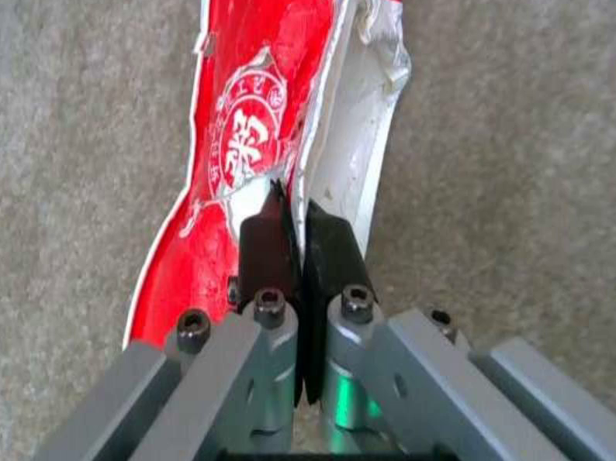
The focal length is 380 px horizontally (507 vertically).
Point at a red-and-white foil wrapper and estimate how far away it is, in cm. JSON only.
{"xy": [304, 66], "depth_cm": 13.8}
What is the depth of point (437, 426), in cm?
6.8
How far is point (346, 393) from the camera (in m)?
0.092
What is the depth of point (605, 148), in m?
0.142
